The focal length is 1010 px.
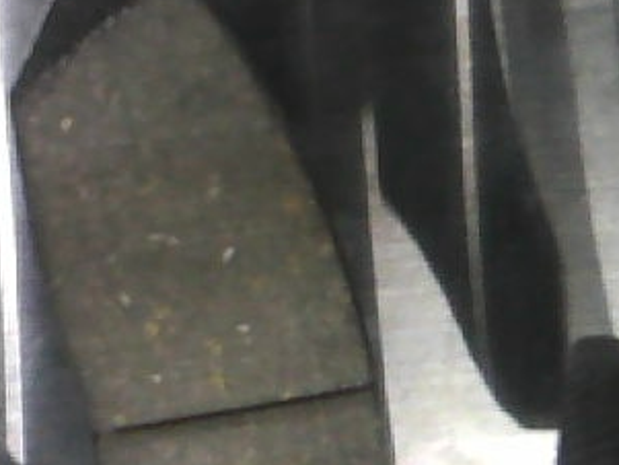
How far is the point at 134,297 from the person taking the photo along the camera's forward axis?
0.121 m

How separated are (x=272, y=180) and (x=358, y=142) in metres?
0.012

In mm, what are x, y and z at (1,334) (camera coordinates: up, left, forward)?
(-13, 39, 126)

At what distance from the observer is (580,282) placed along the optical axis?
13.1 cm

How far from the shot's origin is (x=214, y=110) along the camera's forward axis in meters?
0.117

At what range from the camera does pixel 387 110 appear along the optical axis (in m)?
0.122

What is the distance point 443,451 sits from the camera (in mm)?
139

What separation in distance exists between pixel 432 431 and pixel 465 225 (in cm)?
2.8

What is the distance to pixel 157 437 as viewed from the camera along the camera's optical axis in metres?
0.125

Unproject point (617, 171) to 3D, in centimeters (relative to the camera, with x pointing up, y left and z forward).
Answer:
(0.8, -3.8, 12.8)

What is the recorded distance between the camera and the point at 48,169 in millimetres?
117

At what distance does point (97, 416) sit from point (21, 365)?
0.012m

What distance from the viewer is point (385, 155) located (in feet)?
0.405

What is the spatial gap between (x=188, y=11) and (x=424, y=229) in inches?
1.54

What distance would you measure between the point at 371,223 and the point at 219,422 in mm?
31

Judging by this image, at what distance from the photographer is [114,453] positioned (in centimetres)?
12.5

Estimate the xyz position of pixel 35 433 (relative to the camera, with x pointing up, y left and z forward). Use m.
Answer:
(-0.025, 0.034, 0.128)

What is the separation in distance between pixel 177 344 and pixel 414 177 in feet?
0.115
